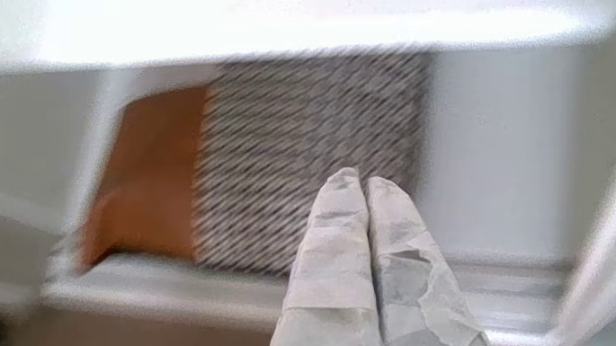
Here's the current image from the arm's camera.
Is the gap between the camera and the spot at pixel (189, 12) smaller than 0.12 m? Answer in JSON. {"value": false}
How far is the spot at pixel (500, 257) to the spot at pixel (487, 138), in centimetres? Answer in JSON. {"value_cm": 14.6}
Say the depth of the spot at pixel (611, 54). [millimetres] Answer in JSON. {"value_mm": 693}
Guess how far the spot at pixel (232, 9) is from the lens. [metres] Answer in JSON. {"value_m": 0.291}
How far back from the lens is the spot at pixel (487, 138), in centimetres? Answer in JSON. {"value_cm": 70.7}
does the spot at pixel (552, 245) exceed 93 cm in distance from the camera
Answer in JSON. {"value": false}
